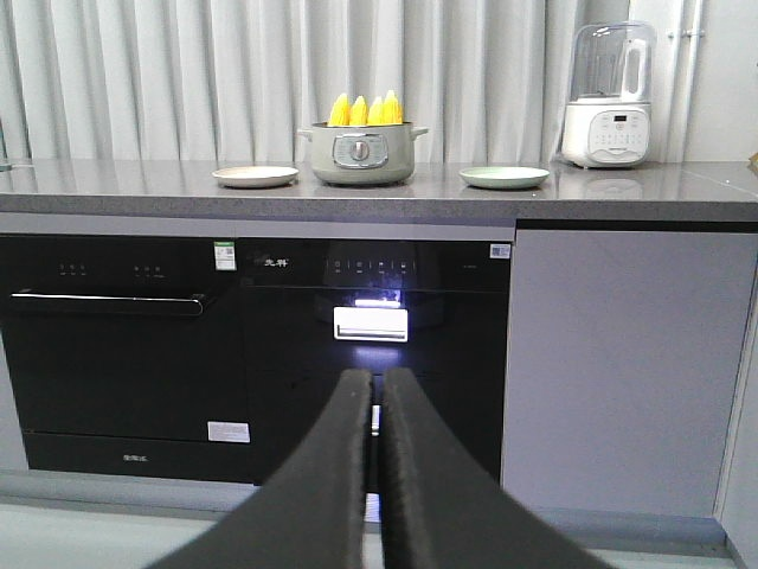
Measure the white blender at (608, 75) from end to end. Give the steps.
Physical size ≈ 35.9 cm
Edge pixels: (604, 167), (611, 24)
Size in the image = √((611 − 604)² + (167 − 24)²) = 143 px
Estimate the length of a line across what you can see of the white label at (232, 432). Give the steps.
Physical size ≈ 9.8 cm
Edge pixels: (208, 431), (248, 433)
Size in the image = √((248 − 208)² + (433 − 431)²) = 40 px
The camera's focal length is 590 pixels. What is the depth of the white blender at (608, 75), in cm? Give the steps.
Depth = focal length × physical size ÷ size in the image = 590 × 35.9 ÷ 143 = 148.1 cm
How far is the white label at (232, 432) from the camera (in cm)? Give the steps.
Depth = focal length × physical size ÷ size in the image = 590 × 9.8 ÷ 40 = 144.6 cm
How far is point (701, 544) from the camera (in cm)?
135.8
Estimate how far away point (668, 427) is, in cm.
127.7
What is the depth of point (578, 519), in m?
1.377
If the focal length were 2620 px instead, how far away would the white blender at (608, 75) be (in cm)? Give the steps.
Depth = focal length × physical size ÷ size in the image = 2620 × 35.9 ÷ 143 = 657.7 cm
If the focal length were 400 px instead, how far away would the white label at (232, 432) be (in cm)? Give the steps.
Depth = focal length × physical size ÷ size in the image = 400 × 9.8 ÷ 40 = 98.0 cm
